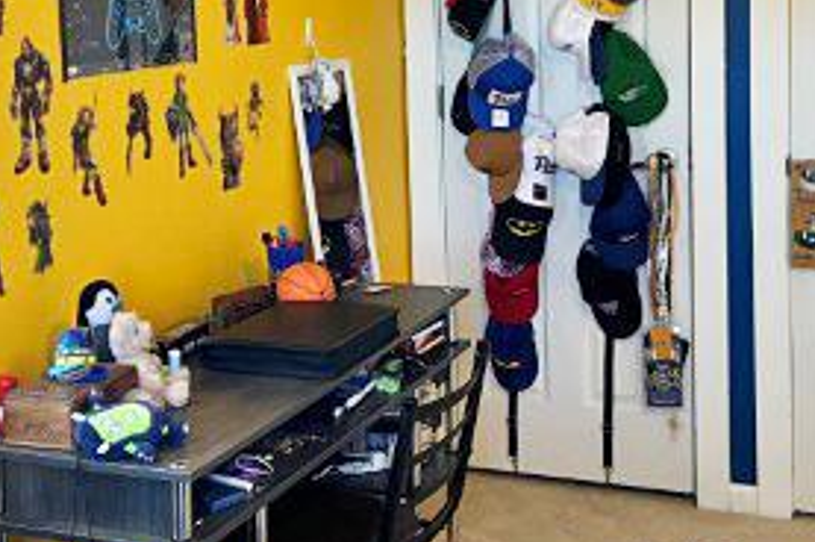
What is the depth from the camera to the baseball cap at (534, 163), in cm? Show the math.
Opposite edges: (546, 128), (532, 205)
True size across the view: about 22.6 cm
Size in pixels = sqrt((546 - 532)^2 + (205 - 128)^2) = 78 px
Focal length: about 1440 px
Depth = focal length * true size / size in pixels = 1440 * 22.6 / 78 = 417.2 cm
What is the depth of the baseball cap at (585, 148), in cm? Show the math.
Opposite edges: (587, 109), (587, 179)
True size across the view: about 19.9 cm
Size in pixels = 179 - 109 = 70 px
Depth = focal length * true size / size in pixels = 1440 * 19.9 / 70 = 409.4 cm
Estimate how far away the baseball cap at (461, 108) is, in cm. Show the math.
Opposite edges: (461, 74), (469, 135)
True size across the view: about 18.0 cm
Size in pixels = sqrt((469 - 461)^2 + (135 - 74)^2) = 62 px
Depth = focal length * true size / size in pixels = 1440 * 18.0 / 62 = 418.1 cm
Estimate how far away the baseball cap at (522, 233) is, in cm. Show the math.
Opposite edges: (516, 197), (499, 270)
True size across the view: about 21.7 cm
Size in pixels = sqrt((516 - 499)^2 + (270 - 197)^2) = 75 px
Depth = focal length * true size / size in pixels = 1440 * 21.7 / 75 = 416.6 cm
